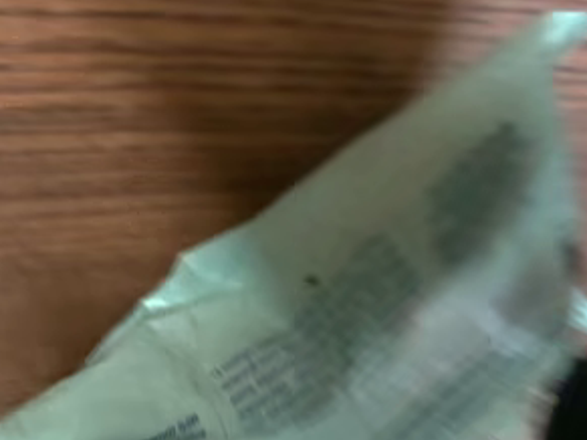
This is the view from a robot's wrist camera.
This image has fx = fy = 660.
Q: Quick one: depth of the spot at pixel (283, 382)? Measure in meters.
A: 0.099 meters.
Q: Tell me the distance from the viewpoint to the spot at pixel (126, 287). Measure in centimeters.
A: 11.8 centimeters.
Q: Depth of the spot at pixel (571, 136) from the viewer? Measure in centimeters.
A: 16.3 centimeters.
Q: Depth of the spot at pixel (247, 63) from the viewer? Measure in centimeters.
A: 12.0 centimeters.
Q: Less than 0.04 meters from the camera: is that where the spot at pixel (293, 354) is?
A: No.
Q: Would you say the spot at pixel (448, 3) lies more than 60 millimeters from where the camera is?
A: Yes.
